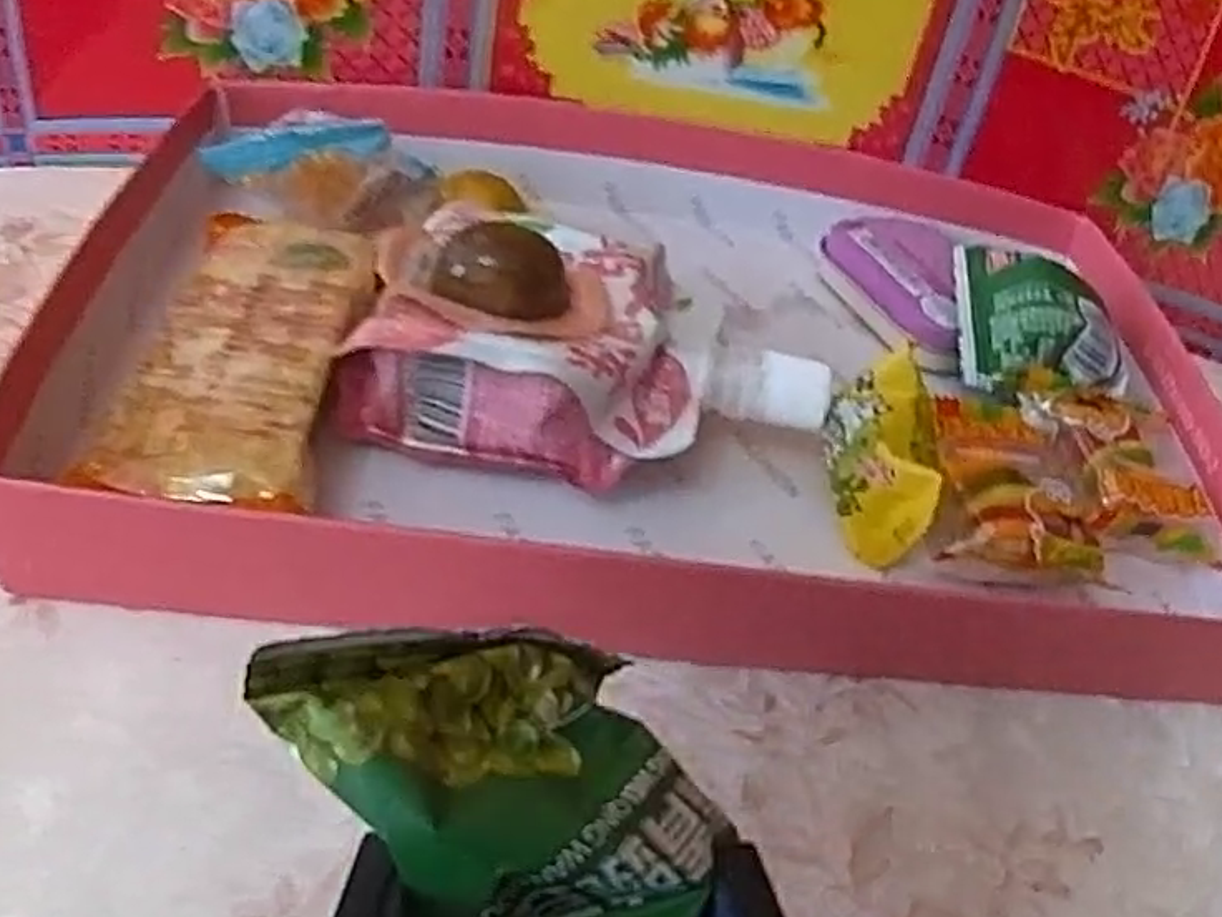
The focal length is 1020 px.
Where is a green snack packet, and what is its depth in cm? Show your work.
Location: (550, 838)
Edges: (408, 892), (647, 733)
Span in pixels = √((647 - 408)² + (892 - 733)²) = 287 px
Physical span ≈ 3.2 cm
Distance from the camera = focal length · physical span / span in pixels = 1020 · 3.2 / 287 = 11.4 cm
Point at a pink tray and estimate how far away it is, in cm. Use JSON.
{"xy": [457, 545], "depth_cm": 16.1}
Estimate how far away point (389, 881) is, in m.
0.104
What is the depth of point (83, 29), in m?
0.249
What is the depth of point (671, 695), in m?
0.184
